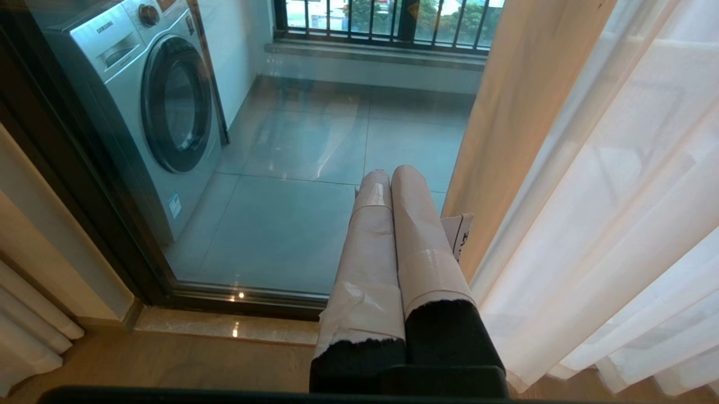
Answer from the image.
Report the point-to-point distance between the point at (x=162, y=375) and the point at (x=643, y=361). Measure in centimetres.
Answer: ~137.0 centimeters
Report the point-to-point distance between the point at (x=651, y=356) and the point at (x=45, y=345). Measure in centimetres.
Answer: ~172.8 centimeters
The point at (x=162, y=375) is how far from the camera, in centimetres?
Answer: ~104.3 centimeters
So how far away from us is the point at (x=643, y=361) in this picture, in centimetres?
Answer: ~100.1 centimeters
